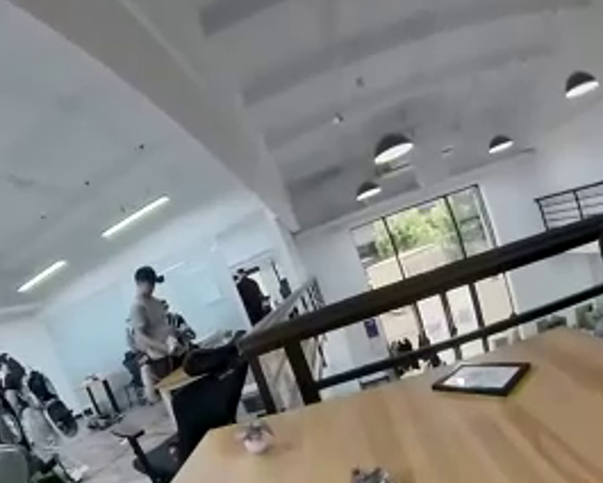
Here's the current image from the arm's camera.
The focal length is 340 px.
So how far away from us is pixel column 160, row 461 in this picture, in feet? No need to be exact.

5 feet

pixel column 133, row 390 further than 33 feet from cam
A) Yes
B) No

B

Is pixel column 385, row 71 located more distant from the camera compared to pixel column 205, row 395?
A) Yes
B) No

A

Find which of pixel column 290, row 135 and pixel column 108, row 313 lies farther from the camera.
A) pixel column 290, row 135
B) pixel column 108, row 313

A

Please determine how far apart pixel column 108, row 313 and pixel column 160, row 461 are.
A) 7 feet
B) 15 feet
C) 33 feet
D) 70 feet

B

Depth of pixel column 233, row 317 from the viewer?
A) 18 feet
B) 31 feet
C) 53 feet

A

